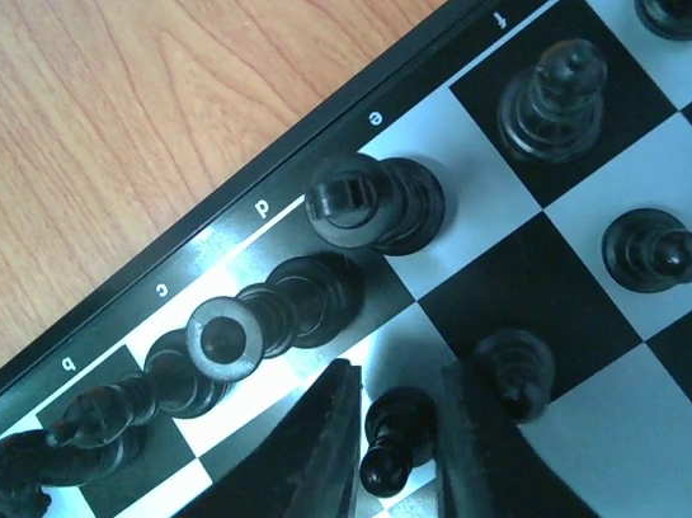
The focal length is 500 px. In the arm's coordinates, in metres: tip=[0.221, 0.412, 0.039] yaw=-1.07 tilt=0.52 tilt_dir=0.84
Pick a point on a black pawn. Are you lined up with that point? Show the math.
Black pawn: pixel (400, 442)
Spot straight below the gripper: (409, 381)
Gap right in the picture ≈ 0.001 m
Gap up in the picture ≈ -0.006 m
Picture right, in the arm's axes = (cos(yaw), sin(yaw)) = (cos(-1.07), sin(-1.07)) = (0.480, -0.877)
Picture up, in the arm's axes = (-sin(yaw), cos(yaw)) = (0.877, 0.480)
Move = gap right × picture right + gap up × picture up = 0.001 × (0.480, -0.877) + (-0.006) × (0.877, 0.480) = (-0.005, -0.004) m
New position = tip + move = (0.221, 0.412) + (-0.005, -0.004) = (0.216, 0.408) m
Length of the move = √((-0.005)² + (-0.004)²) = 0.006 m
Lined up (within 0.02 m)? 0.006 < 0.02, so yes
